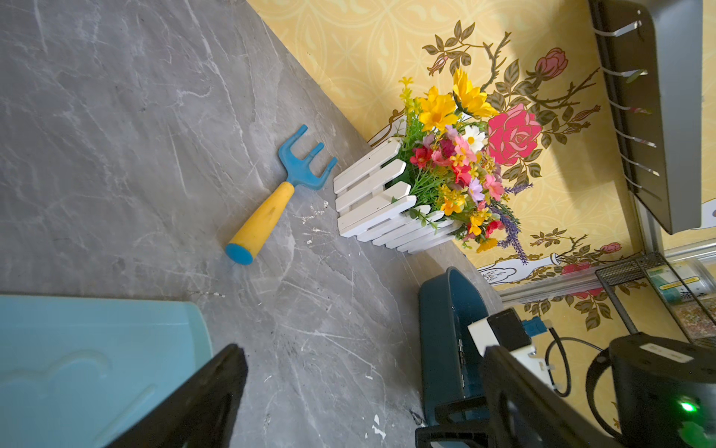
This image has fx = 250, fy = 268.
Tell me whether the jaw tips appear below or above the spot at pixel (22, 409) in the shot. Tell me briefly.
In the shot, the jaw tips are above the spot at pixel (22, 409).
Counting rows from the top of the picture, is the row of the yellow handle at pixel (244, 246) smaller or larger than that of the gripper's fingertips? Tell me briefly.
The row number is smaller for the yellow handle at pixel (244, 246).
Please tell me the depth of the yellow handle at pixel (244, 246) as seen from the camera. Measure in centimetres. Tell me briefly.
21.3 cm, roughly.
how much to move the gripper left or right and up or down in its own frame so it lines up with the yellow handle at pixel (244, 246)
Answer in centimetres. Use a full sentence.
The gripper should go 9.8 cm to the left and 2.9 cm down.
